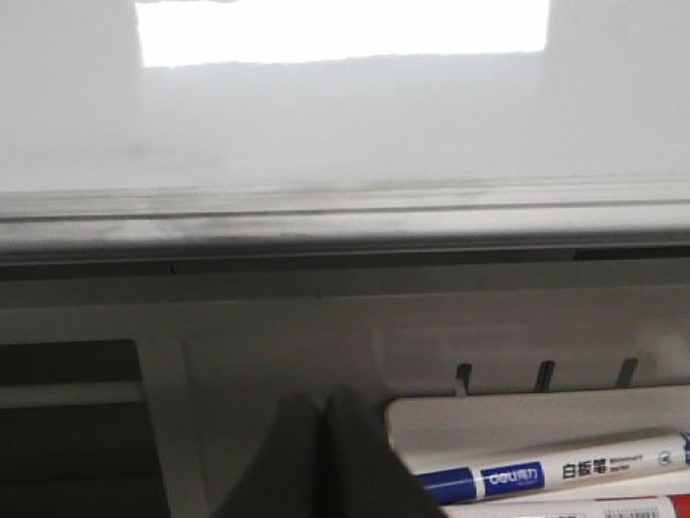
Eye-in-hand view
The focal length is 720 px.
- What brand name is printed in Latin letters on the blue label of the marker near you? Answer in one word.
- Deli
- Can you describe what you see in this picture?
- A glossy white board with a metal edge sits above a grey frame, with a white tray holding markers at the lower right and dark gripper fingers at the bottom.
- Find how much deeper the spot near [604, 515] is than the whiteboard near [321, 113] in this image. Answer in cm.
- Roughly 5.2 centimeters.
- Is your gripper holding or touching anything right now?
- No, my gripper doesn't appear to be holding anything.
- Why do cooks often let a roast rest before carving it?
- Resting helps the meat hold on to its juices when it is cut.
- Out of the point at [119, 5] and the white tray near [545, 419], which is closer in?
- The point at [119, 5].
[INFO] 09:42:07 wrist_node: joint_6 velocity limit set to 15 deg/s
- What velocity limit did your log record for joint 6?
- The log recorded a velocity limit of 15 deg/s for joint 6.
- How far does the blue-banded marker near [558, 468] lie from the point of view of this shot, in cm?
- Roughly 33.4 centimeters.
